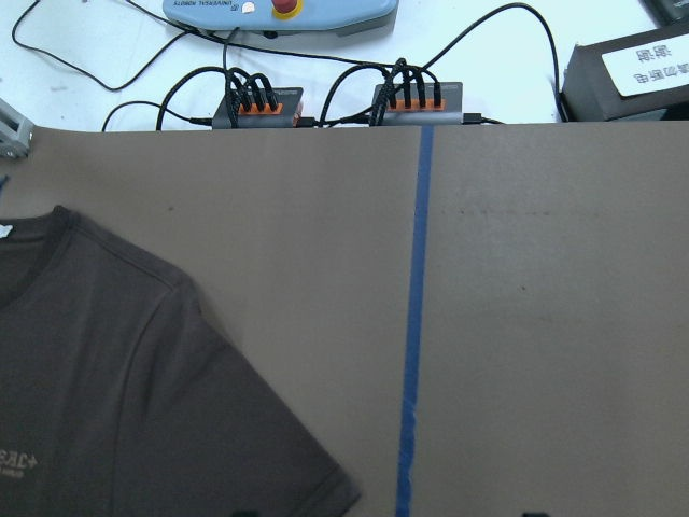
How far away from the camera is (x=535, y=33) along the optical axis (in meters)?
0.514

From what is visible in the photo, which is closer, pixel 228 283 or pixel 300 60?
pixel 228 283

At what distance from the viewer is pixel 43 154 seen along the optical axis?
454mm

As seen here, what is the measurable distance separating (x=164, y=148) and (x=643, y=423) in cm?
40.7

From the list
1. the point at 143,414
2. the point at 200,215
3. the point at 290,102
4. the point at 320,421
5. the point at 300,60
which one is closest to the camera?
the point at 320,421

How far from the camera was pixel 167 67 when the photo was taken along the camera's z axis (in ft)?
2.002

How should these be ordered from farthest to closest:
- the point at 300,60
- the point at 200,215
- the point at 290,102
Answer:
the point at 300,60 → the point at 290,102 → the point at 200,215

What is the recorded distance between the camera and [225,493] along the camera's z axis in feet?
1.065

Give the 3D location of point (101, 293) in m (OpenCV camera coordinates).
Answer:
(-0.193, 0.029, 0.394)

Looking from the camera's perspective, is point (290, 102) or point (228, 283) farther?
point (290, 102)

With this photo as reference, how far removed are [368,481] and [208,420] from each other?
0.384 ft

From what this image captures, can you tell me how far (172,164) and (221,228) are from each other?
0.080 meters

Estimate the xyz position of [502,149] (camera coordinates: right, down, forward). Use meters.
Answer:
(0.115, -0.079, 0.367)

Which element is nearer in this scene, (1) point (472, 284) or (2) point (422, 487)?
(2) point (422, 487)

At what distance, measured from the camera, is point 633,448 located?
288 mm

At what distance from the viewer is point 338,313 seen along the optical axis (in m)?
0.350

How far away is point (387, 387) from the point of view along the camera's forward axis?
12.86 inches

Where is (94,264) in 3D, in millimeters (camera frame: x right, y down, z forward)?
(-204, 6, 404)

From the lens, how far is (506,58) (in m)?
0.510

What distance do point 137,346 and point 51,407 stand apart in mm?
78

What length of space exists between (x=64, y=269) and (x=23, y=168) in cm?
12.0

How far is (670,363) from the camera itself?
0.980ft

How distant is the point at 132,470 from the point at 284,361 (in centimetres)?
12.7
